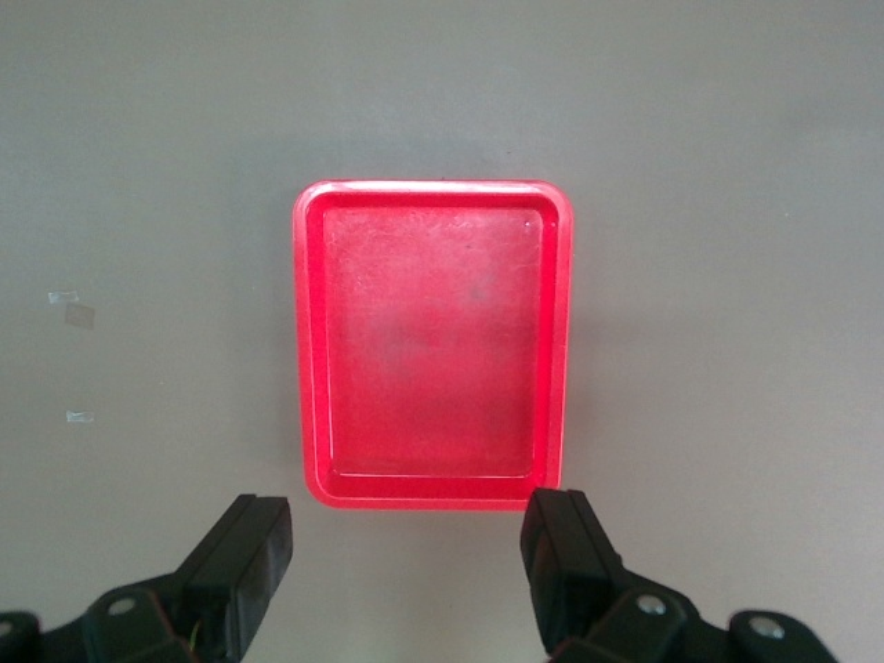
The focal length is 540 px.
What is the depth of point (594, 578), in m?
0.141
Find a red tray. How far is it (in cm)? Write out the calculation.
Location: (434, 283)
Edge pixels: (432, 181), (432, 507)
Size in pixels = 507 - 181 = 326 px
Actual size ≈ 33.0 cm
Depth = focal length * actual size / size in pixels = 540 * 33.0 / 326 = 54.7 cm
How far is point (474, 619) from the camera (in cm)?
61.7
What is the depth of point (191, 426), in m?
0.579
